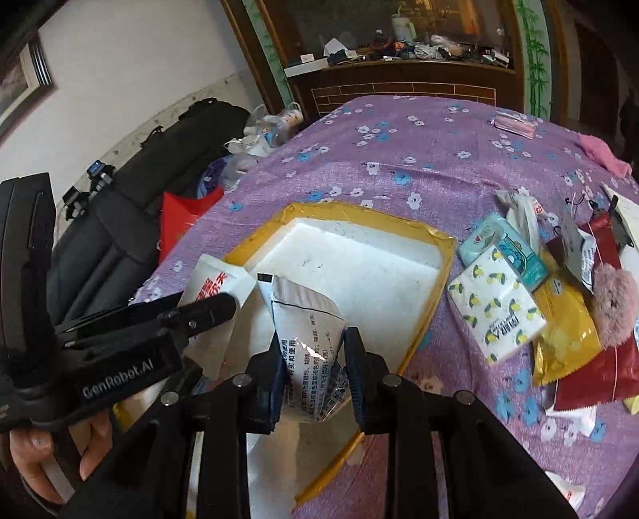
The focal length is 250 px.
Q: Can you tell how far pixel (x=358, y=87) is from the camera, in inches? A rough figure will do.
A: ~38 inches
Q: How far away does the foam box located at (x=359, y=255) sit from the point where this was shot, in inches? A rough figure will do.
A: ~9 inches
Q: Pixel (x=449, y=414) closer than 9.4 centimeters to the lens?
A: yep
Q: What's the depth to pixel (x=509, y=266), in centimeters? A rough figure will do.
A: ~13 centimeters
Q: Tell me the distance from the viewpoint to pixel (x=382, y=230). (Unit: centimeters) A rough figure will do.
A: ~21 centimeters
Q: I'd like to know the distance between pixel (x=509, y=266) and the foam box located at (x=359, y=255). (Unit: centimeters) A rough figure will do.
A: ~14 centimeters
